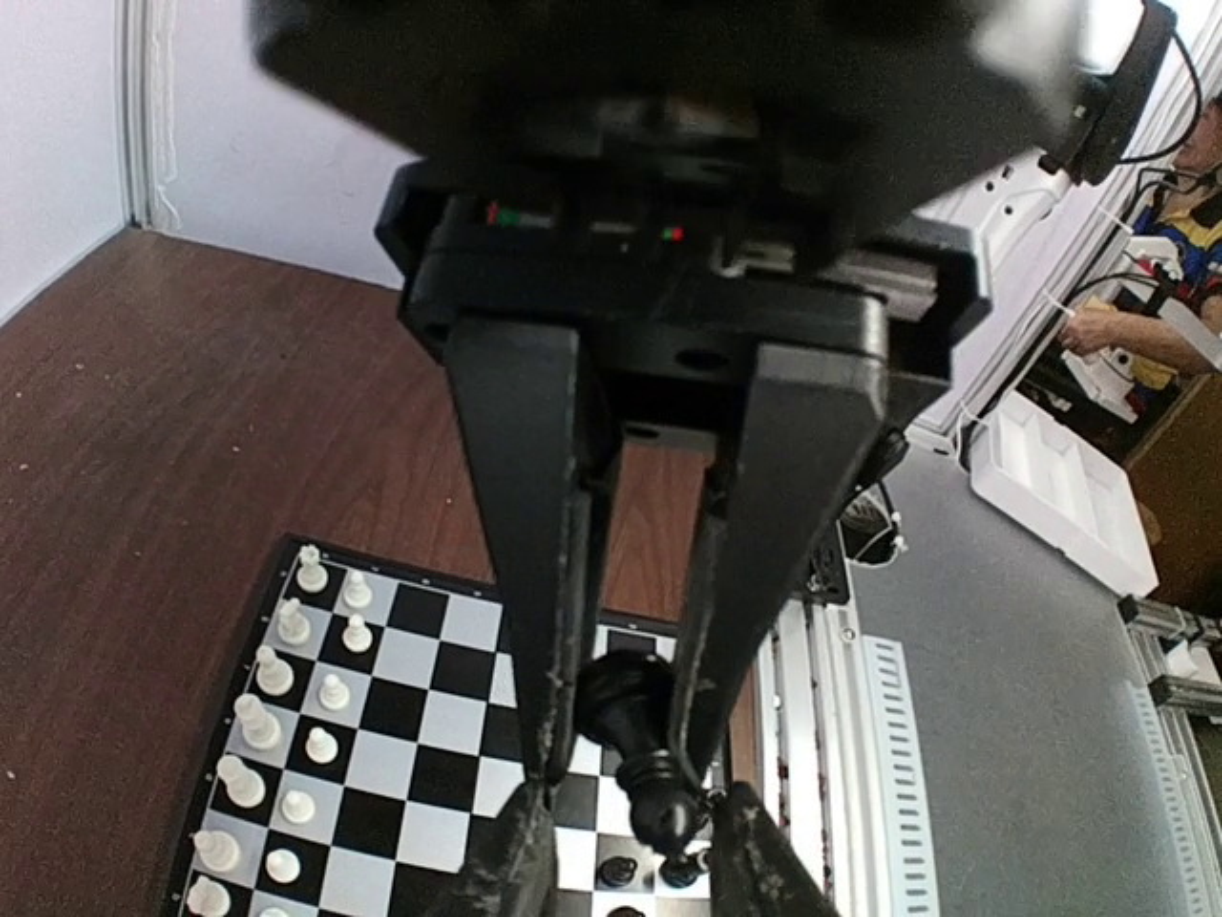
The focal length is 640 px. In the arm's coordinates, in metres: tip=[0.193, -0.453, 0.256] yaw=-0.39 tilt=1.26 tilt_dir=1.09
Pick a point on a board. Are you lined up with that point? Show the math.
Board: at (422, 774)
Going straight down, the gripper lands at: (635, 810)
Error right in the image ≈ -0.046 m
Error up in the image ≈ 0.076 m
Image right, in the arm's axes = (cos(yaw), sin(yaw)) = (cos(-0.39), sin(-0.39)) = (0.925, -0.380)
Image up, in the arm's axes = (-sin(yaw), cos(yaw)) = (0.380, 0.925)
Move = error right * image right + error up * image up = -0.046 * (0.925, -0.380) + 0.076 * (0.380, 0.925) = (-0.014, 0.088) m
Target = tip + move = (0.193, -0.453) + (-0.014, 0.088) = (0.179, -0.365) m
Distance to move = sqrt((-0.014)^2 + 0.088^2) = 0.089 m
Lined up (within 0.02 m)? 0.089 >= 0.02, so no
